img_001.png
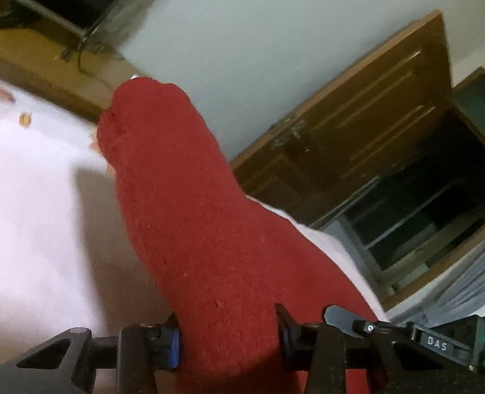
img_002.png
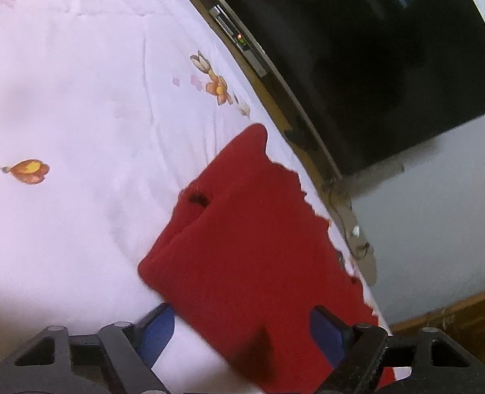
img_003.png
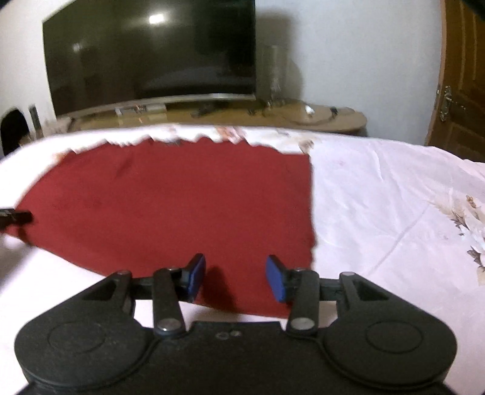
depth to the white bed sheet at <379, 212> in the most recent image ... 0.7 ft
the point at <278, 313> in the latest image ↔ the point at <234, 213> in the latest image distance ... 0.3 ft
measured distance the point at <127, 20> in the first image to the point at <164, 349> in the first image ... 2.9 ft
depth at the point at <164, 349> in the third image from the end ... 0.3 ft
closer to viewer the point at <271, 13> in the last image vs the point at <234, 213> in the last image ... the point at <234, 213> in the last image
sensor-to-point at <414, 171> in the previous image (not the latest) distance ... 3.5 ft
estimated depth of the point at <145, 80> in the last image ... 2.6 ft
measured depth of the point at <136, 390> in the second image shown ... 0.2 ft
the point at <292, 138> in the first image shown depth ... 4.6 ft
